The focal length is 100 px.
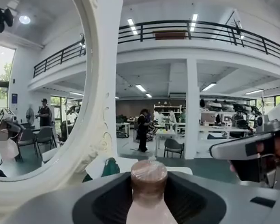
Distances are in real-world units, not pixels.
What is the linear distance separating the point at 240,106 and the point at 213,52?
1.417 m

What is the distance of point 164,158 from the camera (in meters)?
2.327

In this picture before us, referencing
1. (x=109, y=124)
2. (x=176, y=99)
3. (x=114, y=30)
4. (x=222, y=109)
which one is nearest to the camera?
(x=109, y=124)

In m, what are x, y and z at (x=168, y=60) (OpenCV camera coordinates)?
(0.629, -1.178, 2.169)

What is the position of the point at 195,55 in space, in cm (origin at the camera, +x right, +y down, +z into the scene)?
(118.2, -126.6, 196.0)

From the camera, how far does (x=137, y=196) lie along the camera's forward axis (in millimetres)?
88

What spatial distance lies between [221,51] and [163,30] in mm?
1465

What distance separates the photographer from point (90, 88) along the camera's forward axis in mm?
347

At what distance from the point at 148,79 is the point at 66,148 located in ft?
12.401

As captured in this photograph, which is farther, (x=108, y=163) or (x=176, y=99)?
(x=176, y=99)

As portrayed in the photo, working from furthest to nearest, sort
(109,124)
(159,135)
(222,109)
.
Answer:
1. (159,135)
2. (222,109)
3. (109,124)

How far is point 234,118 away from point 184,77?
200.5 centimetres

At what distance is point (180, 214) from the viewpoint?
64 millimetres

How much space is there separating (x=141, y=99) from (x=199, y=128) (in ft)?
9.613

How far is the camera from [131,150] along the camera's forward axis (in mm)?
3162

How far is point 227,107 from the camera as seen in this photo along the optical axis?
1.901 metres

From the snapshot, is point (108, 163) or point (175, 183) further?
point (108, 163)

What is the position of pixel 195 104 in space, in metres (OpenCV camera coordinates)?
(1.149, -0.174, 1.990)

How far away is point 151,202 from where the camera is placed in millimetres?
87

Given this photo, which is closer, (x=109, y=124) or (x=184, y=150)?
(x=109, y=124)

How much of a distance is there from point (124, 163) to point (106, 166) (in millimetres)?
210

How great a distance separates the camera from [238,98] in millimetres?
1992

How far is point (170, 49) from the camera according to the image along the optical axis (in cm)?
206.9
